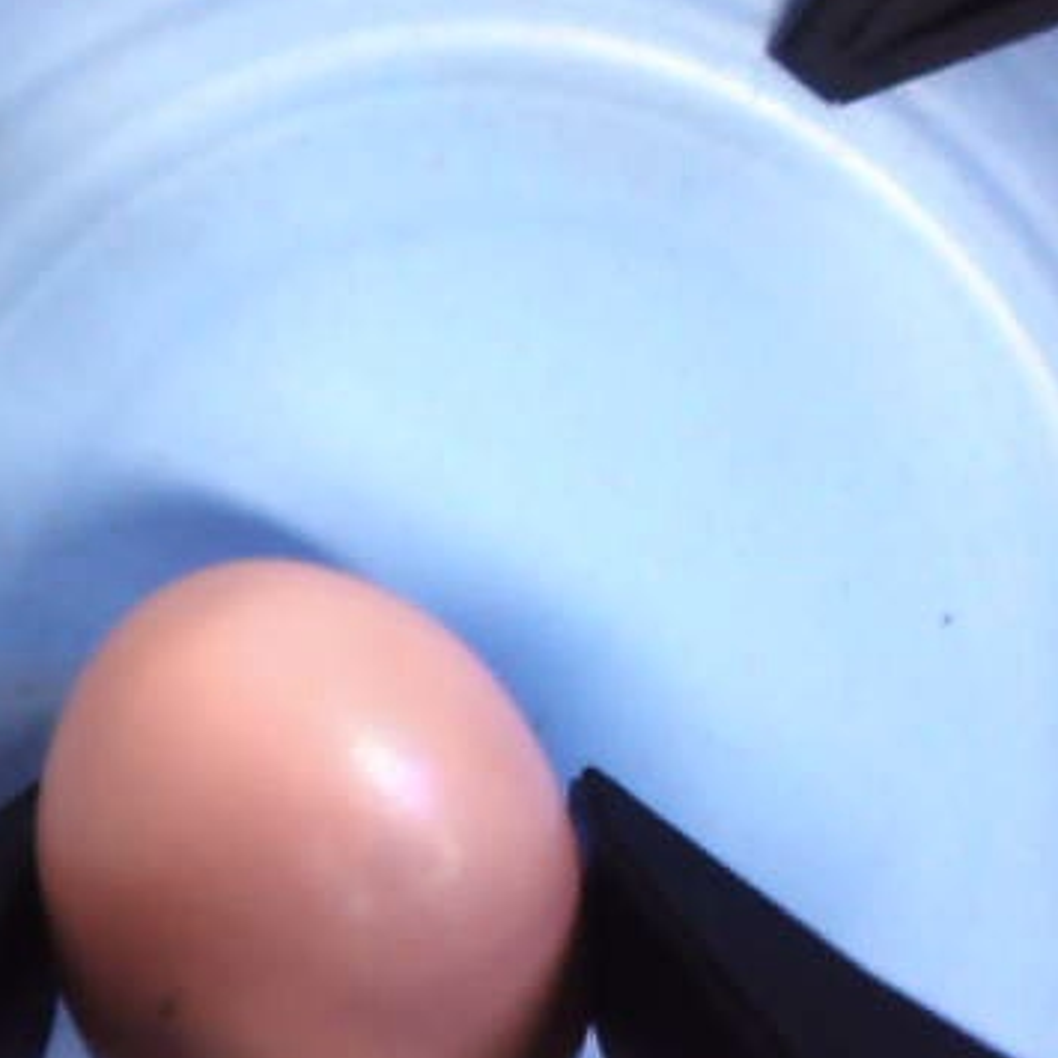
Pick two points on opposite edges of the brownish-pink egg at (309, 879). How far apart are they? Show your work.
True size ~ 4.2 cm
Endpoints: (43, 884), (576, 875)
Size in the image = sqrt((576 - 43)**2 + (884 - 875)**2) = 533 px
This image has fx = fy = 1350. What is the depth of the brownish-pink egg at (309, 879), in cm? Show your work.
Depth = focal length * true size / size in the image = 1350 * 4.2 / 533 = 10.6 cm
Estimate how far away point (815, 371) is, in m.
0.145
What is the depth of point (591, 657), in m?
0.139
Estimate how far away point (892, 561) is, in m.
0.144
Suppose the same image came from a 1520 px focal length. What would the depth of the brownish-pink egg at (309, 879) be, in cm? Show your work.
Depth = focal length * true size / size in the image = 1520 * 4.2 / 533 = 12.0 cm
